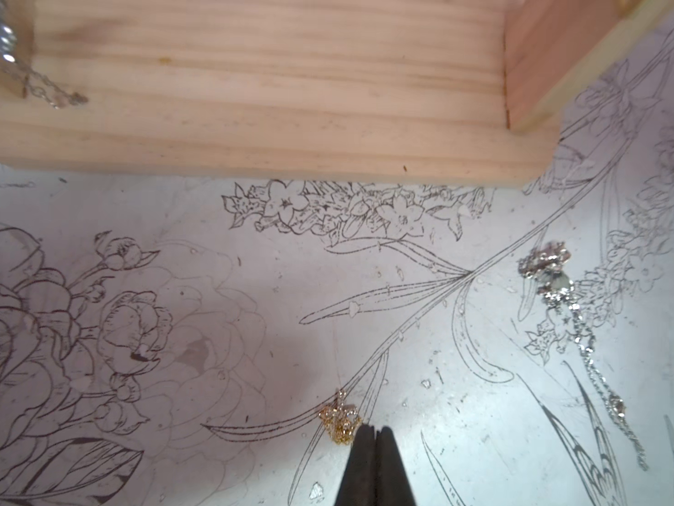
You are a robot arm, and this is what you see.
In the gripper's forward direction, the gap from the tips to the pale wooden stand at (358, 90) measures 9 cm.
